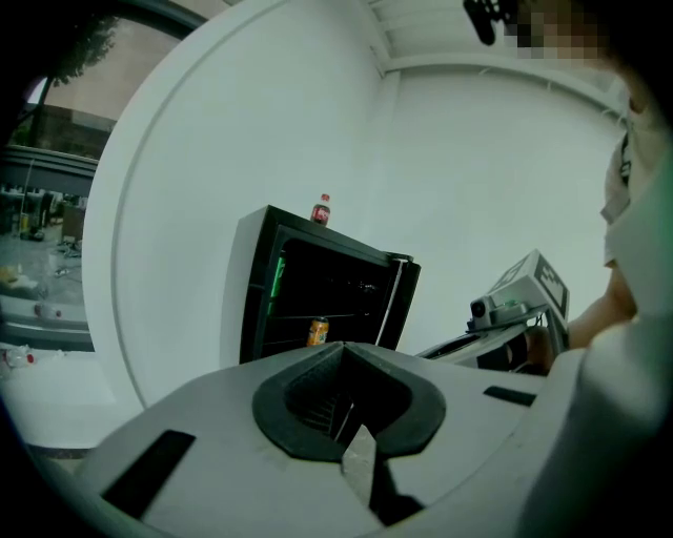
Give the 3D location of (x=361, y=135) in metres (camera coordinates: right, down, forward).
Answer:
(0.121, -0.772, 0.757)

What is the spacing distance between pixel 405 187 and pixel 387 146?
1.092 ft

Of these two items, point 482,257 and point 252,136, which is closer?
point 252,136

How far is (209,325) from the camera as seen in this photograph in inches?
15.92

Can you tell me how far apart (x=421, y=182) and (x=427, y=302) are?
620 mm

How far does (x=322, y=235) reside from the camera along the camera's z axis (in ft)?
0.81

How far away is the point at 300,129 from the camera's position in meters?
0.48

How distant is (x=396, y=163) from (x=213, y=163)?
2.912 feet

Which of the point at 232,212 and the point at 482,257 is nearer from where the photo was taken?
the point at 232,212

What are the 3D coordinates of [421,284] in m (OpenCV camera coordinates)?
(0.386, 0.077, 0.709)

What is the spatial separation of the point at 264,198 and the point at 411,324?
818 mm

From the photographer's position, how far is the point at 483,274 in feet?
1.89

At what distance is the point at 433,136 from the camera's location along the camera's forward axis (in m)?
0.70

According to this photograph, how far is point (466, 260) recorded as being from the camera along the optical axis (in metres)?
0.62

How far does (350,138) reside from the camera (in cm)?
69.9

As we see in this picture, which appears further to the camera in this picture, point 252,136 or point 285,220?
point 252,136

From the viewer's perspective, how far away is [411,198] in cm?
75.4

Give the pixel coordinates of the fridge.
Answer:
[317, 294]
